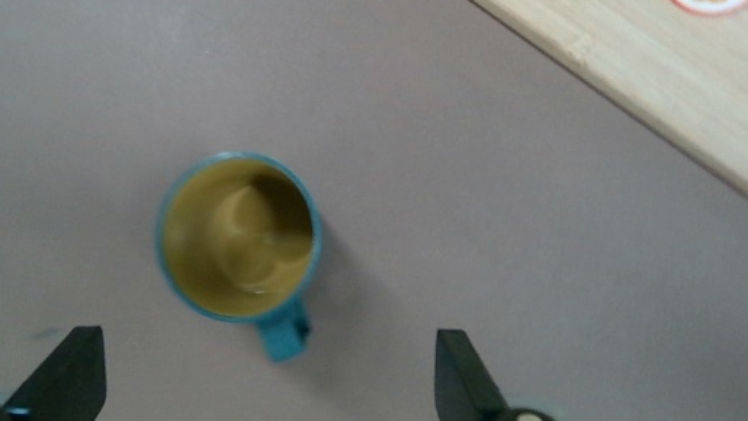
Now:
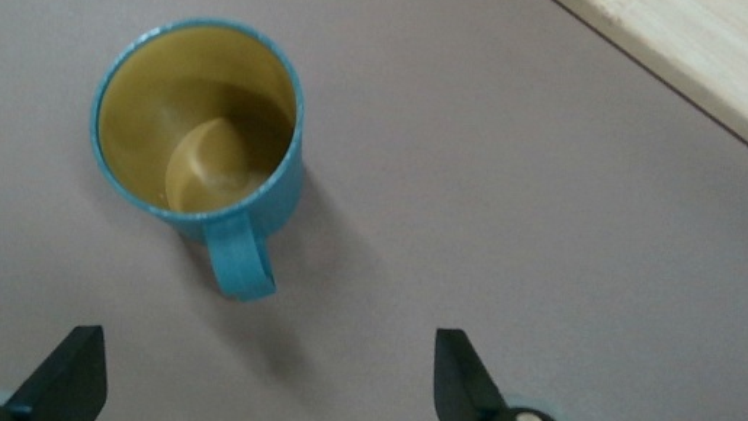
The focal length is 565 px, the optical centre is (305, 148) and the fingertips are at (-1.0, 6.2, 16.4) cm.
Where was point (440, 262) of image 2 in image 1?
[444, 287]
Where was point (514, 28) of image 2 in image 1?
[495, 73]
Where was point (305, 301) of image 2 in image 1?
[334, 331]
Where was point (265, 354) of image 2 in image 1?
[305, 375]
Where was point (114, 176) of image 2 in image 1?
[178, 286]
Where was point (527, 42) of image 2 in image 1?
[507, 86]
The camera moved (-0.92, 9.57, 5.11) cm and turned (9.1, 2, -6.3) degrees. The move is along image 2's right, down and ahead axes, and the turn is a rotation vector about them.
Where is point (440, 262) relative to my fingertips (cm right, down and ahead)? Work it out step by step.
Same point in image 1: (444, 287)
Lens distortion: small
Corrected for the turn = (444, 287) rotated by (-9.1, -2, 6.3) degrees = (409, 400)
Disparity in y = 400 − 262 = 138 px
Pixels from centre = 400 − 148 = 252 px
Depth = (focal length × move down − pixels from centre × move ahead) / disparity = (565 × 9.57 − 252 × 5.11) / 138 = (5407.05 − 1287.72) / 138 = 4119.33 / 138 = 29.9 cm
Right of the camera = (x − centre x) × depth / focal length = (440 − 305) × 29.9 / 565 = 7.1 cm
Down from the camera = (y − centre y) × depth / focal length = (262 − 148) × 29.9 / 565 = 6.0 cm
Offset = (right, down, depth) − fingertips = (7.1, 6.0, 29.9) − (-1.0, 6.2, 16.4) = (8.1, -0.2, 13.5) cm
Is that point where the fingertips would close? no
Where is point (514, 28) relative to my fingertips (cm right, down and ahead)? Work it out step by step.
Same point in image 1: (495, 73)
Lens distortion: small
Corrected for the turn = (495, 73) rotated by (-9.1, -2, 6.3) degrees = (474, 183)
Disparity in y = 183 − 28 = 155 px
Pixels from centre = 183 − 148 = 35 px
Depth = (focal length × move down − pixels from centre × move ahead) / disparity = (565 × 9.57 − 35 × 5.11) / 155 = (5407.05 − 178.85) / 155 = 5228.2 / 155 = 33.7 cm
Right of the camera = (x − centre x) × depth / focal length = (514 − 305) × 33.7 / 565 = 12.5 cm
Down from the camera = (y − centre y) × depth / focal length = (28 − 148) × 33.7 / 565 = -7.2 cm
Offset = (right, down, depth) − fingertips = (12.5, -7.2, 33.7) − (-1.0, 6.2, 16.4) = (13.5, -13.4, 17.3) cm
Is that point where the fingertips would close? no
